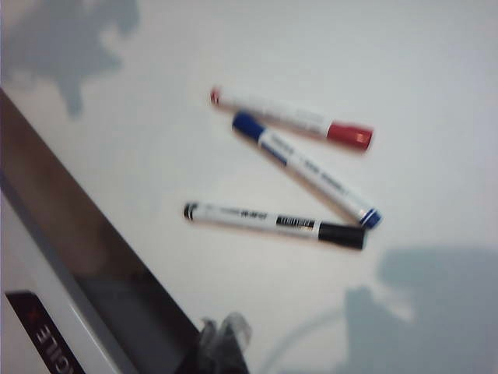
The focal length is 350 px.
(1) What forward distance along the tool axis separates the fingertips from the blue-capped marker near <267, 139>, in centimeters?
Solution: 20.4 cm from the fingertips.
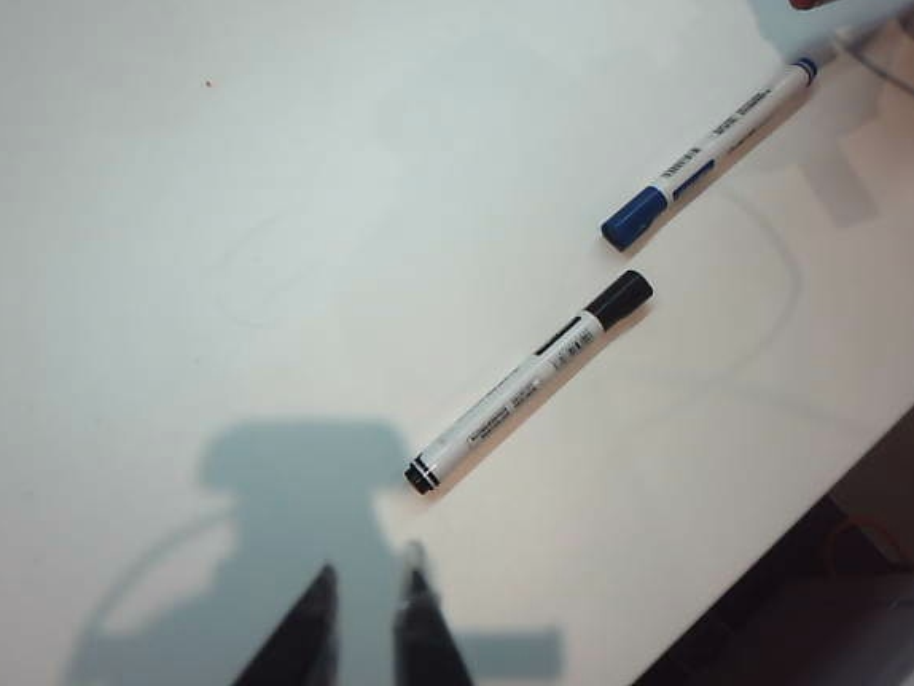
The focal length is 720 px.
(2) What forward distance along the tool axis separates the fingertips from the blue-capped marker near <695, 164>, in centimeters?
Solution: 28.2 cm from the fingertips.
